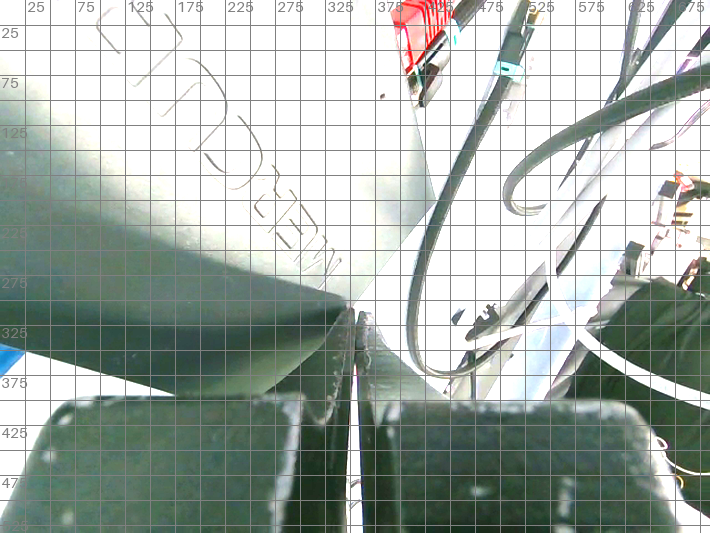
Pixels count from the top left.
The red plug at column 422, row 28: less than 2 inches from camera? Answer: no
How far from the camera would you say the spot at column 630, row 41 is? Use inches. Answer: 12.1 inches
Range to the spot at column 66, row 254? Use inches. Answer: 2.9 inches
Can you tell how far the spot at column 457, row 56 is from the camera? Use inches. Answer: 6.9 inches
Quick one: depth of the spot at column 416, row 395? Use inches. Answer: 3.1 inches
